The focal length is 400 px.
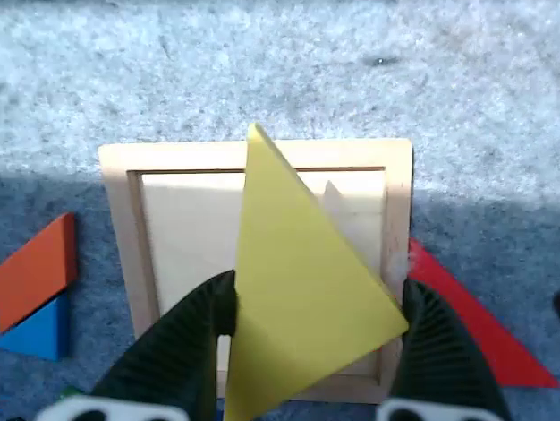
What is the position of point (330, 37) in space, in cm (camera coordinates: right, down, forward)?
(1.9, -6.4, 14.8)

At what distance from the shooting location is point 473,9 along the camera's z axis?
14.0 cm

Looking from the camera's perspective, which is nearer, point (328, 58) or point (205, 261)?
point (328, 58)

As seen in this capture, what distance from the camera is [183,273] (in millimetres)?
182

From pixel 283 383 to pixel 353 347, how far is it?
0.085 ft

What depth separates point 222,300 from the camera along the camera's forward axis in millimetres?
114

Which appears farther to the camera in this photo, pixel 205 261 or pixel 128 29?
pixel 205 261

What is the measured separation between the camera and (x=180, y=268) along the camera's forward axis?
181 mm

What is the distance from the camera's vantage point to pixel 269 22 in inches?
5.88

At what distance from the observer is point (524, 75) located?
145 millimetres

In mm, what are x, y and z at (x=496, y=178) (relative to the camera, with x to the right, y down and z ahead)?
(85, -13, 157)

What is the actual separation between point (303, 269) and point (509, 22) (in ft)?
0.377

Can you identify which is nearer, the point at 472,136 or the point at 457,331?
the point at 457,331

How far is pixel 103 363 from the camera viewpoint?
0.205 m

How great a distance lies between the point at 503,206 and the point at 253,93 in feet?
0.358

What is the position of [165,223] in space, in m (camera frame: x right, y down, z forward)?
(-0.049, 0.006, 0.175)

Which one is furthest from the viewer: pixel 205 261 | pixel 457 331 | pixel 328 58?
pixel 205 261

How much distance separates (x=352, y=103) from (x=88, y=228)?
0.416 feet

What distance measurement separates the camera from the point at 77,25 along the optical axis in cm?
15.7

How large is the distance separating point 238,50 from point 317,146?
0.153ft

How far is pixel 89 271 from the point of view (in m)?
0.190

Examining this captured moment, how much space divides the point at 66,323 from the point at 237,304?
0.399ft

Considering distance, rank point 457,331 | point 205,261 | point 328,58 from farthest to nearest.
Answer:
point 205,261
point 328,58
point 457,331
